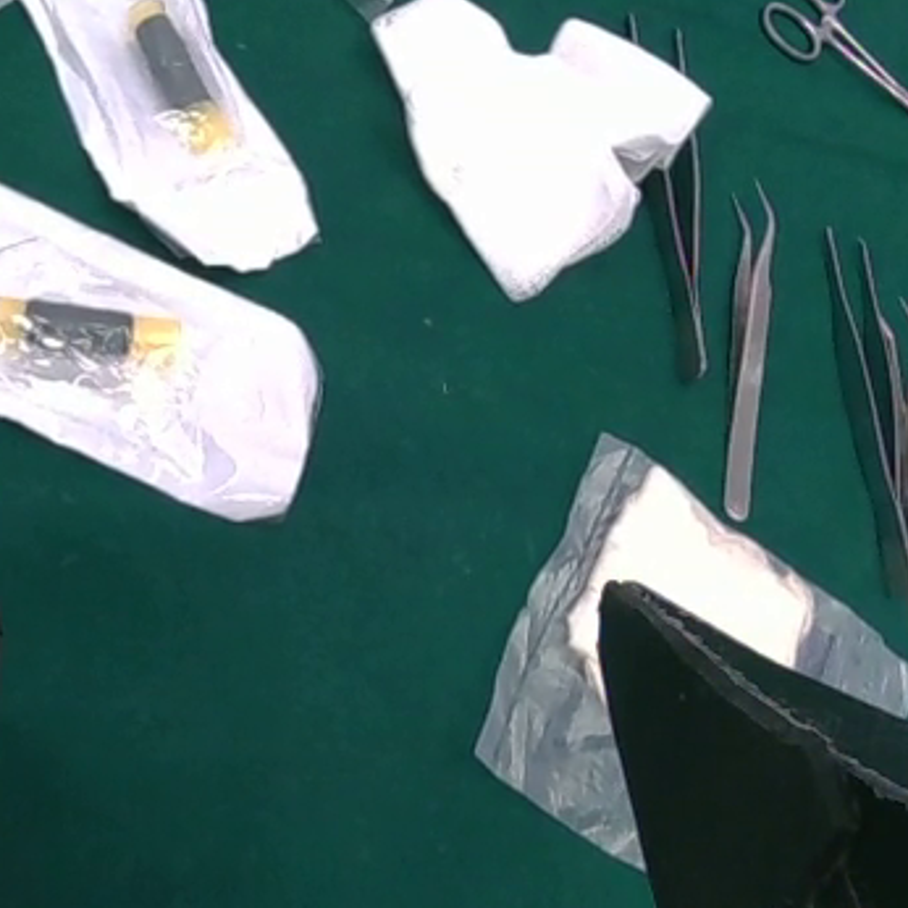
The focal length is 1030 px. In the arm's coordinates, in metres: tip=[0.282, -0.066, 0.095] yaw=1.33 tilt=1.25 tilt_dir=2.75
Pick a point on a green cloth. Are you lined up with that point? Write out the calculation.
Green cloth: at (242, 841)
Spot straight below the gripper: (158, 676)
Error right in the picture ≈ 0.020 m
Error up in the picture ≈ -0.033 m
Picture right, in the arm's axes = (cos(yaw), sin(yaw)) = (cos(1.33), sin(1.33)) = (0.238, 0.971)
Picture up, in the arm's axes = (-sin(yaw), cos(yaw)) = (-0.971, 0.238)
Move = error right * picture right + error up * picture up = 0.020 * (0.238, 0.971) + (-0.033) * (-0.971, 0.238) = (0.037, 0.012) m
Target = tip + move = (0.282, -0.066) + (0.037, 0.012) = (0.319, -0.054) m
Distance to move = sqrt(0.037^2 + 0.012^2) = 0.039 m
Lined up (within 0.02 m)? 0.039 >= 0.02, so no
